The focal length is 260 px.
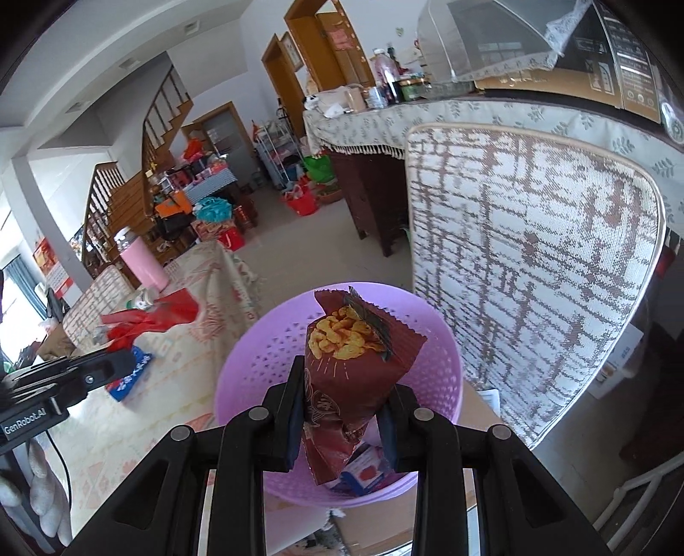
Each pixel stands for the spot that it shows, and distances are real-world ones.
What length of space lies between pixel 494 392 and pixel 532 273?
0.260 meters

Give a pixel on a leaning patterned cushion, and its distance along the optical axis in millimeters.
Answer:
(535,274), 258 millimeters

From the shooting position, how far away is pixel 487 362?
40.9 centimetres

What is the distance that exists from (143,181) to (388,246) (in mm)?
3017

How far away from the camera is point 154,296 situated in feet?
1.619

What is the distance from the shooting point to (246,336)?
25.6 centimetres

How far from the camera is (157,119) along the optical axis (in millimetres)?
3149

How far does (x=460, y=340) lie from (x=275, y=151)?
12.732ft

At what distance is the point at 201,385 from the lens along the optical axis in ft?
0.871

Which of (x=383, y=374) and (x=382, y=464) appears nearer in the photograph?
(x=383, y=374)

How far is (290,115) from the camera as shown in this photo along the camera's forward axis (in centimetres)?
313.1

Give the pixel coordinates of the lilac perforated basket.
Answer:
(432, 385)

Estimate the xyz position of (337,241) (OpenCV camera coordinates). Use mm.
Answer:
(2, -419, 2007)

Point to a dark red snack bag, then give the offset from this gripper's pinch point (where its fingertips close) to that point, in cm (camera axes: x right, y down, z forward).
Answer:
[355,368], offset (0.5, -1.3, -4.7)

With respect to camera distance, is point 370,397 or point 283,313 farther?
point 283,313

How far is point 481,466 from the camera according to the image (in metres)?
0.059

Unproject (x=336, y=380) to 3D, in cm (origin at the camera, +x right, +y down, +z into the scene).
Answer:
(0.0, 2.7, 8.1)

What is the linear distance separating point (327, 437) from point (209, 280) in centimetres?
45.7

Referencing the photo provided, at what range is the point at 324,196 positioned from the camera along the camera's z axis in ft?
8.690

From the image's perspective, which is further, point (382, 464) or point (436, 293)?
point (436, 293)

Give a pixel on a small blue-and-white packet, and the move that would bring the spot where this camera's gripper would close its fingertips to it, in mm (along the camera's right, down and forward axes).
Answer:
(364, 468), offset (32, 179, 145)
